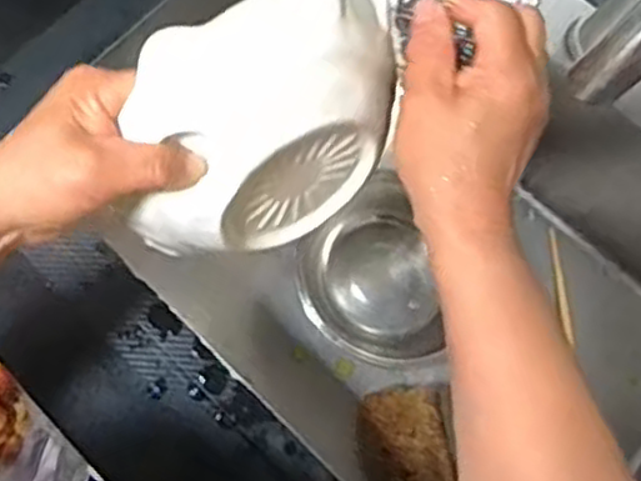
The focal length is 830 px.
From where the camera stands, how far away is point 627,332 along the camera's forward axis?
2.672ft

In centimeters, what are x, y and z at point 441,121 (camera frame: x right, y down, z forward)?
(5.3, -5.3, 37.4)

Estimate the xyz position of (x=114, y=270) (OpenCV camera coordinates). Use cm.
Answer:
(-14.5, 2.2, 57.6)

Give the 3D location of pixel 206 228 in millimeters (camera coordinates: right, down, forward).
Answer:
(-53, -6, 383)

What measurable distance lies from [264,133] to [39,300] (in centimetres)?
27.9

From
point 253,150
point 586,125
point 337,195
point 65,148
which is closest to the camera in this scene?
point 65,148

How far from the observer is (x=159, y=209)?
374 mm

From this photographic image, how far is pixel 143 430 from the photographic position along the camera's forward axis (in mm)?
573

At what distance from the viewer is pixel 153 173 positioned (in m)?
0.341

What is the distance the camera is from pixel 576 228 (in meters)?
0.819

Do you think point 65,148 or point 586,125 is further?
point 586,125

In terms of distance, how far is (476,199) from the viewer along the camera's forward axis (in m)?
0.374

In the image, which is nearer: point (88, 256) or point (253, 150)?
point (253, 150)

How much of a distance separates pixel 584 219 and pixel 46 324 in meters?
0.492

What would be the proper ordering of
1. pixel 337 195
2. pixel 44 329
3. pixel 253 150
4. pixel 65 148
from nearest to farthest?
pixel 65 148 → pixel 253 150 → pixel 337 195 → pixel 44 329

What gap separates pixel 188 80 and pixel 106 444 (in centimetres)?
31.4

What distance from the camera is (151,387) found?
572 mm

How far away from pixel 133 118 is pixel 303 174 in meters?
0.089

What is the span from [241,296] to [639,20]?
481 mm

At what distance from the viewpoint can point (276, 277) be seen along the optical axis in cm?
77.0

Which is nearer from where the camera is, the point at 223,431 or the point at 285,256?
the point at 223,431

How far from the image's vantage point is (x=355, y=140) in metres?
0.396

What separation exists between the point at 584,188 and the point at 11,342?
20.11 inches
